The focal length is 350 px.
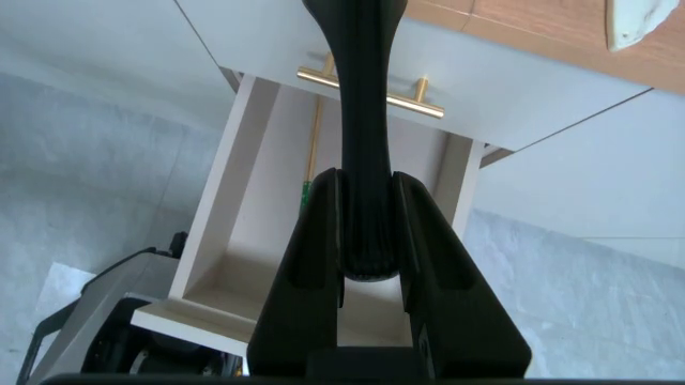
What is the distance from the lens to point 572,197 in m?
0.588

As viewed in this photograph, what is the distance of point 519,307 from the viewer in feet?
3.227

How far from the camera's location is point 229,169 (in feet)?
1.666

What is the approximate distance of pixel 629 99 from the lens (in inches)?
11.01

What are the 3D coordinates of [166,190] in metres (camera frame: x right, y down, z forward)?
(-0.496, 0.000, 0.991)

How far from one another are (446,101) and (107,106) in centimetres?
101.2

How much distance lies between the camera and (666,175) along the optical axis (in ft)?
1.314

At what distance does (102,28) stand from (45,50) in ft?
0.899

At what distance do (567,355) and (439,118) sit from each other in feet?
3.213

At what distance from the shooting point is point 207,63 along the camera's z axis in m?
0.435

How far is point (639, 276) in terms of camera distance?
0.985 metres

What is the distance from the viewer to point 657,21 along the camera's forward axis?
22.0 cm

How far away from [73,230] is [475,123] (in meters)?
1.092

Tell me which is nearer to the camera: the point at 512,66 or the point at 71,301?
the point at 512,66

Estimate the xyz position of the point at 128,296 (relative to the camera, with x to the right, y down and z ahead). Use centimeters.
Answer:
(-43.5, 21.7, 71.4)

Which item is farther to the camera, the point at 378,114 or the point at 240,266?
the point at 240,266

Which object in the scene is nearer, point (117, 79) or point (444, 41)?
point (444, 41)

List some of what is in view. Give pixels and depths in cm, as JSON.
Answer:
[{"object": "black utensil", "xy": [359, 64], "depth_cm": 13.6}, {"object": "drawer", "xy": [268, 214], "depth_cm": 62.2}]
